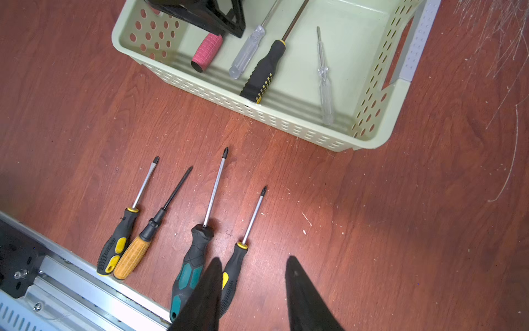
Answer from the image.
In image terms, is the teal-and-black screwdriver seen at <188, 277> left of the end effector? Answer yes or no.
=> Yes
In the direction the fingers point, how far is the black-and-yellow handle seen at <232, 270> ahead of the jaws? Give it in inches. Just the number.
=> 3.3
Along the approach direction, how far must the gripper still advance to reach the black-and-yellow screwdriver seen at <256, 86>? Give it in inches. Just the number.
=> 7.4
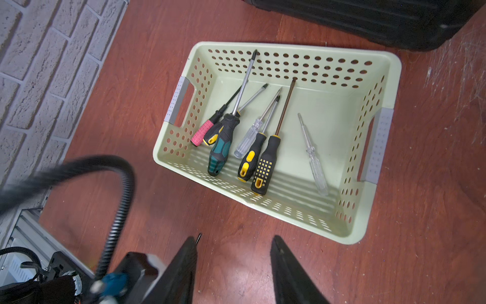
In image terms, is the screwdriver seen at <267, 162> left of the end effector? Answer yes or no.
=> No
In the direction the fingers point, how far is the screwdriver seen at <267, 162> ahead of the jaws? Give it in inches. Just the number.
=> 6.8
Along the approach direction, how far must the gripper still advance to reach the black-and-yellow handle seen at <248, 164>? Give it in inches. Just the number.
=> 7.2
